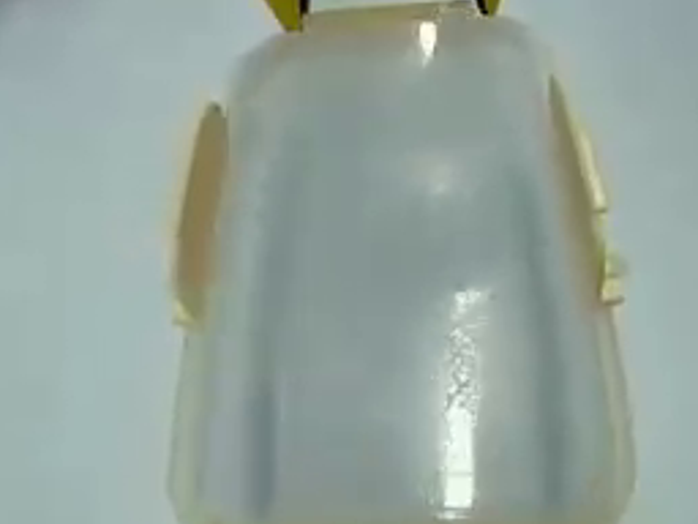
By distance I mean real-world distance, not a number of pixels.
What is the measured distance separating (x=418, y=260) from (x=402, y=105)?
5.7 centimetres

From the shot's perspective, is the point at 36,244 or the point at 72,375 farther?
the point at 36,244

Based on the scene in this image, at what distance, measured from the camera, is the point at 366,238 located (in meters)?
0.192

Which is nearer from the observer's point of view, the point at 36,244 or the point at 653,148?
the point at 653,148

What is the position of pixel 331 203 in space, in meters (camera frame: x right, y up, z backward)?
(-0.006, 0.020, -0.196)

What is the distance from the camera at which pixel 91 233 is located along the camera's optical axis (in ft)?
0.869

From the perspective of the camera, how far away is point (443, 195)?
193mm

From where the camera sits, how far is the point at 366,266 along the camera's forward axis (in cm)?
19.0

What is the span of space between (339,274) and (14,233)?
200 millimetres

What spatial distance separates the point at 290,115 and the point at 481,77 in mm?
70

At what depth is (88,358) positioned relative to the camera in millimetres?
230

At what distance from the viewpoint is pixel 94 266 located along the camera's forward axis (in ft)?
0.835

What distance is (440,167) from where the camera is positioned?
0.195 meters

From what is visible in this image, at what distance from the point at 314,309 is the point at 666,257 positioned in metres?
0.141

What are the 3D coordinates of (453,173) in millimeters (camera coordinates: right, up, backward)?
(35, 31, -194)

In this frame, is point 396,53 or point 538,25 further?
point 538,25

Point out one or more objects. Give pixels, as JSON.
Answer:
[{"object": "clear plastic food container", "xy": [396, 320]}]

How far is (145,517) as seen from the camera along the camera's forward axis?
19.2 centimetres
